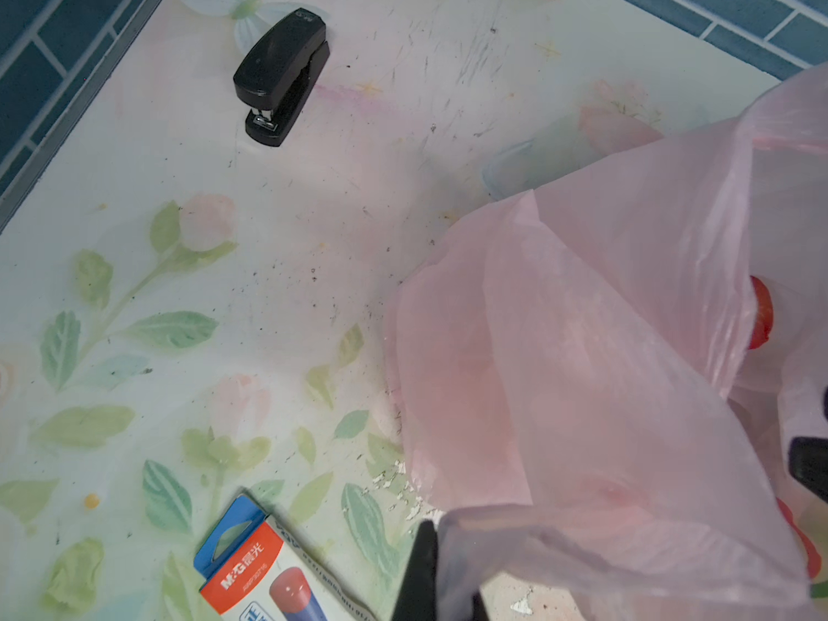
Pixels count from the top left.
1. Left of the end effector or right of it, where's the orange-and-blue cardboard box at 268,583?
left
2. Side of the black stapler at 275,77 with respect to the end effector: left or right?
left
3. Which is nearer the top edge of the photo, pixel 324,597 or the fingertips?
the fingertips
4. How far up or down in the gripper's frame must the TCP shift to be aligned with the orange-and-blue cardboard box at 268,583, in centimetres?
down 14.4 cm
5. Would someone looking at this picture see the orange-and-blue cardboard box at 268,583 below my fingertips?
yes
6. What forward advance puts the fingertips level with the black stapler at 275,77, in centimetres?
25.7 cm
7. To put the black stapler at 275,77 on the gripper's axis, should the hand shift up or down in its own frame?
up
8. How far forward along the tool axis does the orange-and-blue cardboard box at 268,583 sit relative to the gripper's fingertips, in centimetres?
7.4 cm
